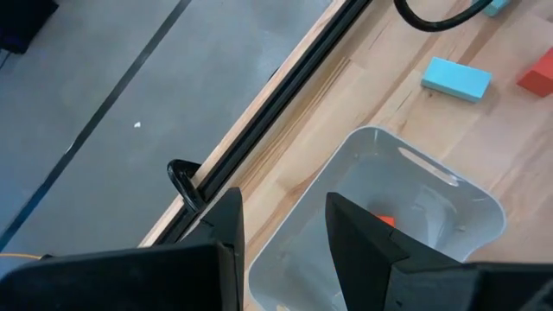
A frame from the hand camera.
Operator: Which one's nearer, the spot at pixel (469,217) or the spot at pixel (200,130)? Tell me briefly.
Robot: The closer one is the spot at pixel (469,217).
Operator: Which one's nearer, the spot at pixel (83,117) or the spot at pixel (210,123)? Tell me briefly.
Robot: The closer one is the spot at pixel (210,123).
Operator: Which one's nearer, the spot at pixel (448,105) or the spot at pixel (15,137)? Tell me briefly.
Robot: The closer one is the spot at pixel (448,105).
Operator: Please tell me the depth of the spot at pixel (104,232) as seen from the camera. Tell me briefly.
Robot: About 5.2 ft from the camera.
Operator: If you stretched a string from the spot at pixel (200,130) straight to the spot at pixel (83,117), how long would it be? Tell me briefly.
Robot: Roughly 3.0 ft in a straight line.
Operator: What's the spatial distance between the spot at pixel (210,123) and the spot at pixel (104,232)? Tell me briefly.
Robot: Estimated: 2.9 ft.
